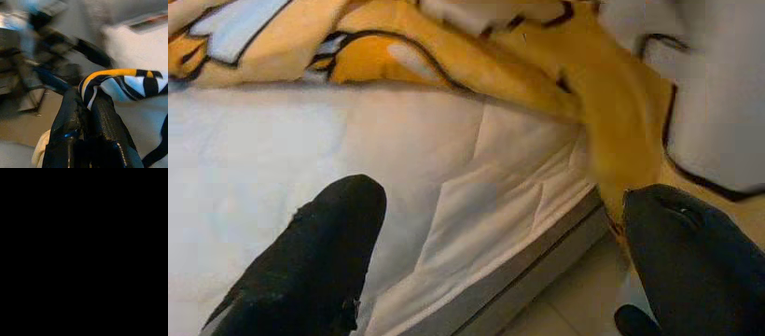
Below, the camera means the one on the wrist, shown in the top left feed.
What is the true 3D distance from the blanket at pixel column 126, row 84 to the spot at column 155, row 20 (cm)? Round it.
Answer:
Around 91 cm
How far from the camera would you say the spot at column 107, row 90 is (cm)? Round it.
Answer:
Around 8 cm
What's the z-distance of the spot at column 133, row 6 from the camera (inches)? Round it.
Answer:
Around 35 in
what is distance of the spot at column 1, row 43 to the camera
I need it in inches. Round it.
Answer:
Around 9 in
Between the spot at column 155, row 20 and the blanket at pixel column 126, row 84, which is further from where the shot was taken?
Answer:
The spot at column 155, row 20
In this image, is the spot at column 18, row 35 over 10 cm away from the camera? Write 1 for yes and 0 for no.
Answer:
1
